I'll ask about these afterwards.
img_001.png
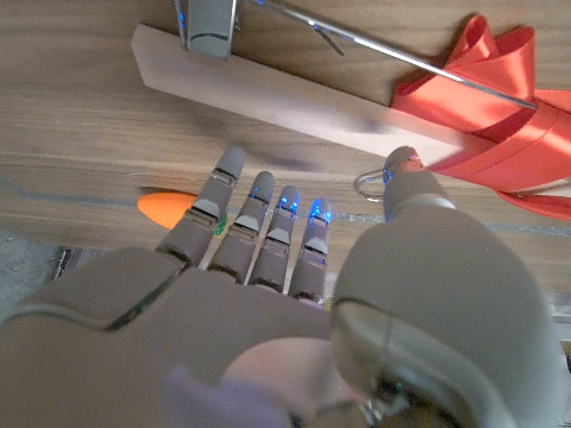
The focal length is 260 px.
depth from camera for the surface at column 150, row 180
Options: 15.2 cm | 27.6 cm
27.6 cm
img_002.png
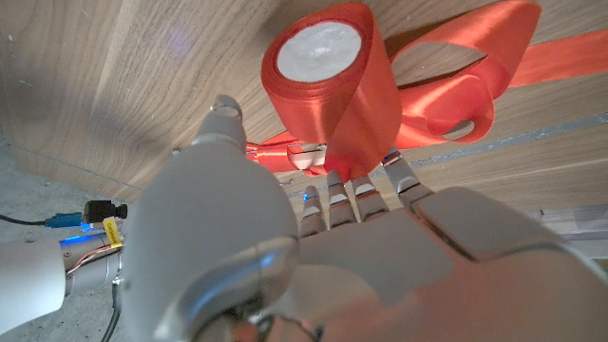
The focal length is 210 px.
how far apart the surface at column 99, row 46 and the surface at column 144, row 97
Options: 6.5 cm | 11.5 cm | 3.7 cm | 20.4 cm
6.5 cm
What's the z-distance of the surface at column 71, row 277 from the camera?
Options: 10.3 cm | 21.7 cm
21.7 cm
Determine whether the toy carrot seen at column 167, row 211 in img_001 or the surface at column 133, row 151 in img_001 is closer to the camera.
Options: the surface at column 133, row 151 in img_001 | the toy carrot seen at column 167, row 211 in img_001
the surface at column 133, row 151 in img_001
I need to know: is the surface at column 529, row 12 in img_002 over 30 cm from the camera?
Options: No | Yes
No
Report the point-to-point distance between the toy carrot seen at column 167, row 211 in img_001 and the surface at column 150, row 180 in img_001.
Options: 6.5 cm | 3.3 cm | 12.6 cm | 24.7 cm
3.3 cm
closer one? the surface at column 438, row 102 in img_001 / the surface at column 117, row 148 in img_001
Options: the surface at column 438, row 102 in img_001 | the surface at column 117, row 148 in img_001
the surface at column 438, row 102 in img_001
